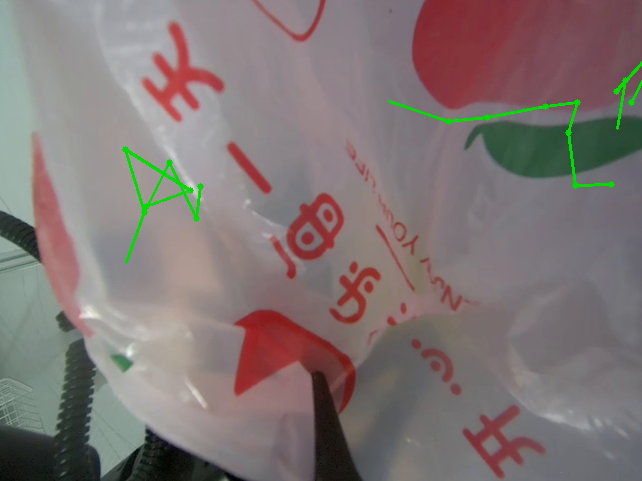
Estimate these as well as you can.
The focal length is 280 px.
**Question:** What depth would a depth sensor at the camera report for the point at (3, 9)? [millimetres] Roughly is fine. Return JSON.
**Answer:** {"result_mm": 299}

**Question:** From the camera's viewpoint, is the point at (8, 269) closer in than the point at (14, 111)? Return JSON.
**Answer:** {"result": false}

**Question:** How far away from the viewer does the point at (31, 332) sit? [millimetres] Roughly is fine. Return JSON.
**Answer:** {"result_mm": 537}

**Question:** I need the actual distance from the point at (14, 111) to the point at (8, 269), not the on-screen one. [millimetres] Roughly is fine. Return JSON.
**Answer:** {"result_mm": 359}

